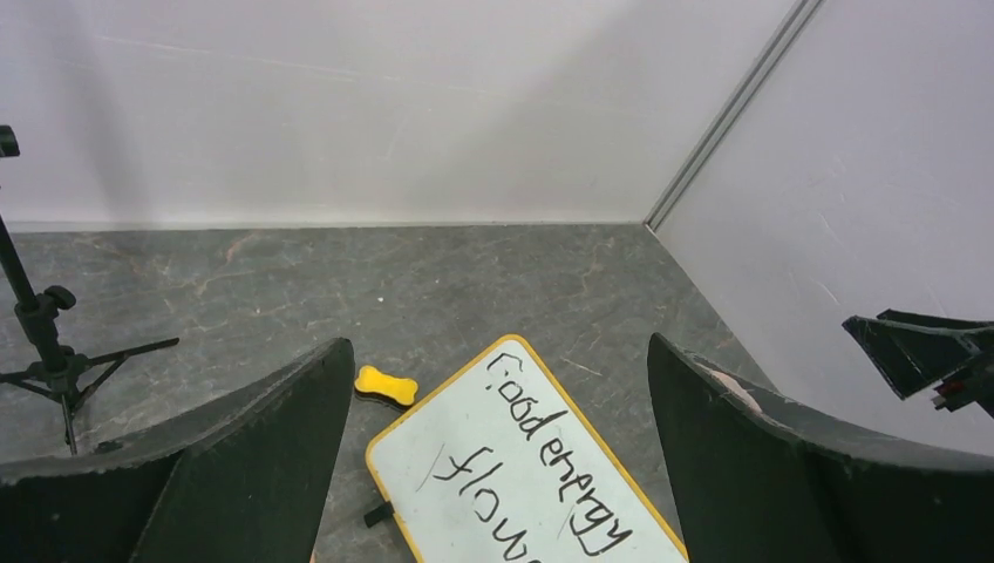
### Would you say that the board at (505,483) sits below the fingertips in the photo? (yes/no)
Yes.

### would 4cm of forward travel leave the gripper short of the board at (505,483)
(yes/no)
yes

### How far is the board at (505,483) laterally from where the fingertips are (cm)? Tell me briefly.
Close to 0.3cm right.

